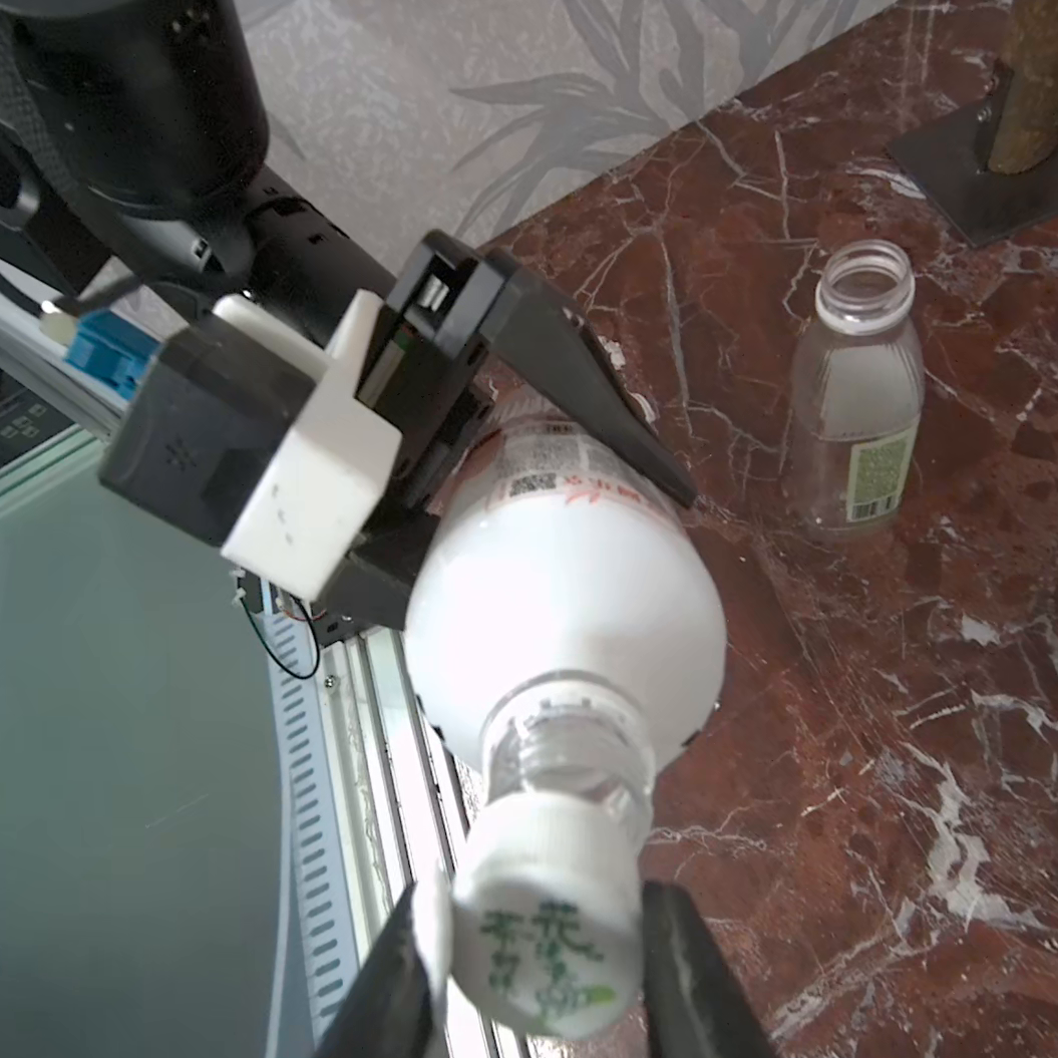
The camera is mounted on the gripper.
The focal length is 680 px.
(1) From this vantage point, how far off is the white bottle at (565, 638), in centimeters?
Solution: 13.6cm.
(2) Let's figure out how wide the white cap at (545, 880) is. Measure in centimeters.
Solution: 2.3cm.
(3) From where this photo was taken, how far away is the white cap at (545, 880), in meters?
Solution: 0.083m.
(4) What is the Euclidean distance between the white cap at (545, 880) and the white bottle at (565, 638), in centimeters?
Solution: 5.7cm.
